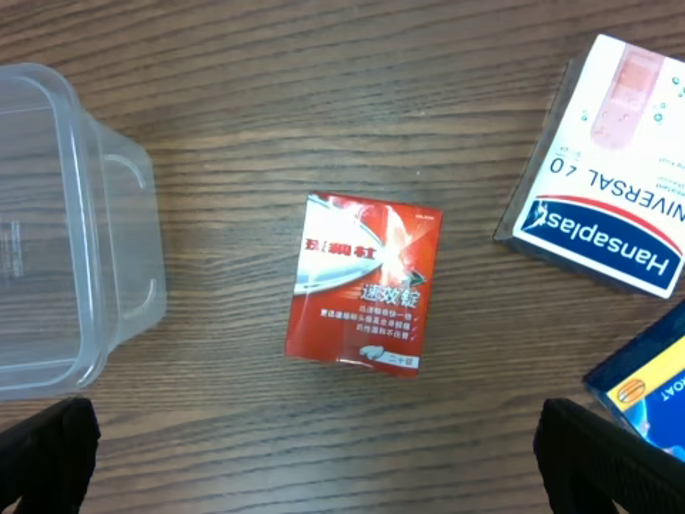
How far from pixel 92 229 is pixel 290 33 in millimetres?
168

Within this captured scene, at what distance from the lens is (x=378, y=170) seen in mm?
271

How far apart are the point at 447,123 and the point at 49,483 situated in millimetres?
250

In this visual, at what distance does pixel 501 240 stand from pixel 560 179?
0.147 feet

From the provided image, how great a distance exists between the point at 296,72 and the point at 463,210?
126 millimetres

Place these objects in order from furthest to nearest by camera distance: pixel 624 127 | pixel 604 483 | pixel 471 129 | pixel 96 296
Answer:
pixel 471 129
pixel 624 127
pixel 96 296
pixel 604 483

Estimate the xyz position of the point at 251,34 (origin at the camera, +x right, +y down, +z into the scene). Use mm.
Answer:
(-54, -132, 270)

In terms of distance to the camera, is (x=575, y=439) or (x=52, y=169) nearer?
(x=575, y=439)

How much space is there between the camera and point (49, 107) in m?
0.206

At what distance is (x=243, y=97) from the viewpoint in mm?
271

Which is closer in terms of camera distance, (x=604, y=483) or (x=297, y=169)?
(x=604, y=483)

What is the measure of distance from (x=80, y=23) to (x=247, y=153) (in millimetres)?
134

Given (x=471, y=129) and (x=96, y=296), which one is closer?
(x=96, y=296)

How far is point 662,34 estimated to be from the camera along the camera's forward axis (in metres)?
0.264

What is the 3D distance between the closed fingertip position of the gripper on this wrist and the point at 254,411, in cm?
19.6

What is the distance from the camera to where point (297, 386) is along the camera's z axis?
0.275m

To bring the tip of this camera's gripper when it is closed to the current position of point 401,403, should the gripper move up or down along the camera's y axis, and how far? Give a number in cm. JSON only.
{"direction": "down", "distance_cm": 5.1}

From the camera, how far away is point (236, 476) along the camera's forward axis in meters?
0.277

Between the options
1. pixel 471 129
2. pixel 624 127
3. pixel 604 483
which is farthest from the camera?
pixel 471 129

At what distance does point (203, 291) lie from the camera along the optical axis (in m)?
0.275

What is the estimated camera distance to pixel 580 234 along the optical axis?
0.759 ft

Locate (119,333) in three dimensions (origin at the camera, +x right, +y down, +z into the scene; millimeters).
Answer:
(-102, 35, 205)

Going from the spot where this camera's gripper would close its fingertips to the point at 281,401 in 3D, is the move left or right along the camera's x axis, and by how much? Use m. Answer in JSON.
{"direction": "left", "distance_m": 0.030}

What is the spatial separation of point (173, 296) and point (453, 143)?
0.188 m

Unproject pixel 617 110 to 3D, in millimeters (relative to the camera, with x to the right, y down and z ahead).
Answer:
(131, -70, 230)

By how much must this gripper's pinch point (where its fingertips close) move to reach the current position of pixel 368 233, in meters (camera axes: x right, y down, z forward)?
(0.020, -0.047, 0.144)

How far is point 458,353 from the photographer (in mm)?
272
